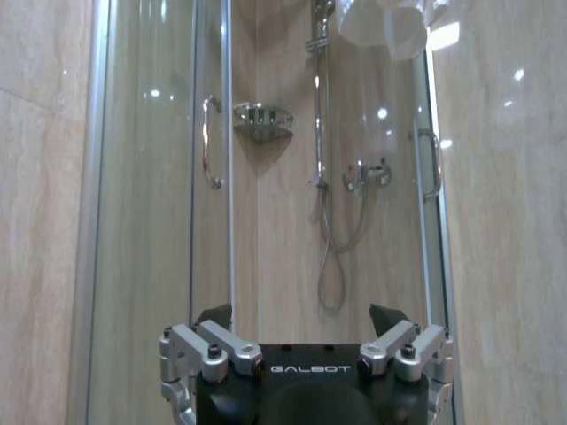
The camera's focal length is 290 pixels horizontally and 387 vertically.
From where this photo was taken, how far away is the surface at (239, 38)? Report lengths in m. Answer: Close to 1.487 m.
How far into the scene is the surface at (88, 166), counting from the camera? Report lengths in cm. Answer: Estimated at 78.7 cm.
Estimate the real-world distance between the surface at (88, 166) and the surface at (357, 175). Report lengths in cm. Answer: approx 99.9 cm
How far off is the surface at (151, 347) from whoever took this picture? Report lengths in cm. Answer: 62.4 cm, roughly.
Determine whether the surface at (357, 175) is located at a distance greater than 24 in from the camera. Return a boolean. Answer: true
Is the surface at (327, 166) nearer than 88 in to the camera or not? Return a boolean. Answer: true
